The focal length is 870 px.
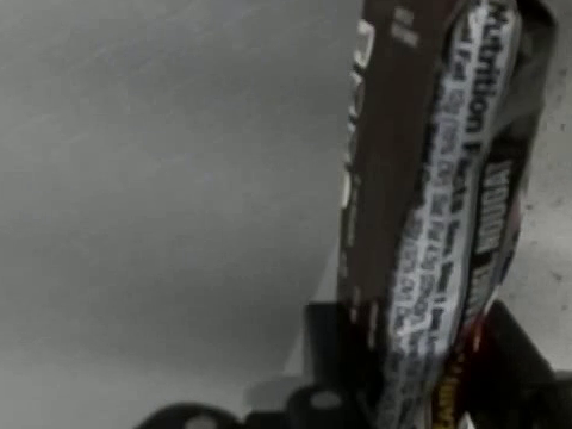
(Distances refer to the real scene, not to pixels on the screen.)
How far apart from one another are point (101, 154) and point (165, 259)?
3.5 centimetres

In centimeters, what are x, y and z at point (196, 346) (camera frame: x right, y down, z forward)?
(-2.7, 3.9, 25.7)

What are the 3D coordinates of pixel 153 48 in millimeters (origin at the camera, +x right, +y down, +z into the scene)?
(-33, -41, 216)

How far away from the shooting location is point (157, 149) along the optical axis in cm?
22.8

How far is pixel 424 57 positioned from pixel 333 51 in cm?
9.8

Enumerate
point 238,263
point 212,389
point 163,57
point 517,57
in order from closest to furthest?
1. point 517,57
2. point 163,57
3. point 238,263
4. point 212,389

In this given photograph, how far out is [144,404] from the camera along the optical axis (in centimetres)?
26.6

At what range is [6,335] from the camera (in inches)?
9.89

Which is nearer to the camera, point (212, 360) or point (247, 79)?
point (247, 79)

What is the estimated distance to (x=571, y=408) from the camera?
12.2 cm

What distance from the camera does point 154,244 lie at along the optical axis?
9.47 inches

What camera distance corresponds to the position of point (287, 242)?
0.243m

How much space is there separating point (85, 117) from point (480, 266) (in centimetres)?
12.2

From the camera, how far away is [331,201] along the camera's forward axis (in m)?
0.238

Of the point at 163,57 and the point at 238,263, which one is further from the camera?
the point at 238,263

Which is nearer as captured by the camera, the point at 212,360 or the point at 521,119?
the point at 521,119

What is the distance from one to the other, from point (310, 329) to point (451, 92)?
0.168 feet

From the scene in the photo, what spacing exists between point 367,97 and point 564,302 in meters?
0.149

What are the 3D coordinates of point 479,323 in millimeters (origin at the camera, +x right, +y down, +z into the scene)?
(32, 18, 146)

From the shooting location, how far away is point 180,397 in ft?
0.870

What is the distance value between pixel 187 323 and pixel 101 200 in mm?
46

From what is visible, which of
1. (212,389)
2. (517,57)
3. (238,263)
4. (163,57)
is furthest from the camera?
(212,389)

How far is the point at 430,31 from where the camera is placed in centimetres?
12.2
